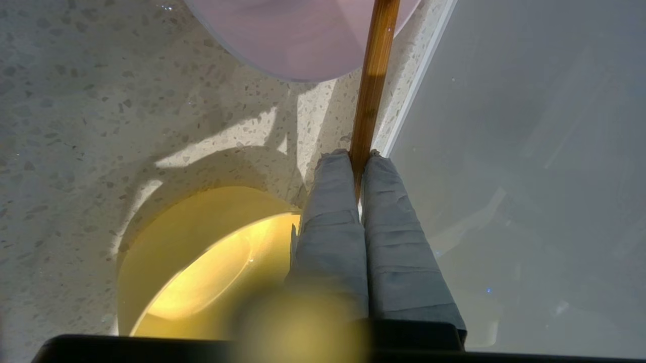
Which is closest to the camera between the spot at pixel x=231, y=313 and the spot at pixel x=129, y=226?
spot at pixel x=129, y=226
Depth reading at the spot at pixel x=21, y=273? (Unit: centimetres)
13.4
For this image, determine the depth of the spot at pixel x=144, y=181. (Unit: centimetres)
14.9
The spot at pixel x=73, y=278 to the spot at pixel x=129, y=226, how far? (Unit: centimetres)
3.3
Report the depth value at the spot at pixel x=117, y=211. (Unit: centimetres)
14.8
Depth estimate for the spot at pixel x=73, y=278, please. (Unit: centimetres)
15.0
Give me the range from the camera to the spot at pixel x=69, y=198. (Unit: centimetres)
13.2
